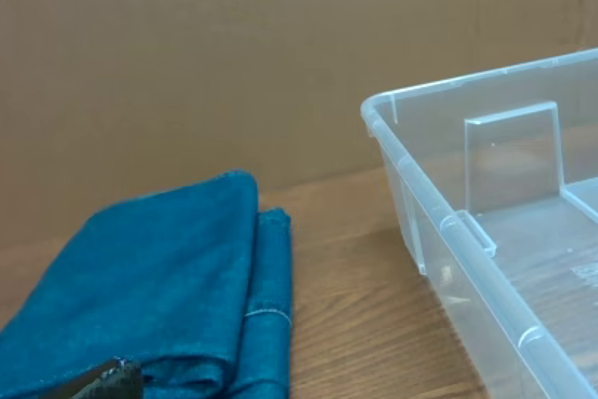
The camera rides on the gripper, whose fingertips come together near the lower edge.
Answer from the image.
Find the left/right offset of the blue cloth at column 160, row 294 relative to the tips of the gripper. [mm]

Best guess: 156 mm to the left.

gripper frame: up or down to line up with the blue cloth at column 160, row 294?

Move the gripper down.

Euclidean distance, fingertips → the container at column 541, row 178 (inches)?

Approximately 16.4 in.

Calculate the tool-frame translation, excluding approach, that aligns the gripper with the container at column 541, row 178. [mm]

Move the gripper 166 mm to the right and 100 mm down.

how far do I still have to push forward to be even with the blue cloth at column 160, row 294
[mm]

221 mm ahead.

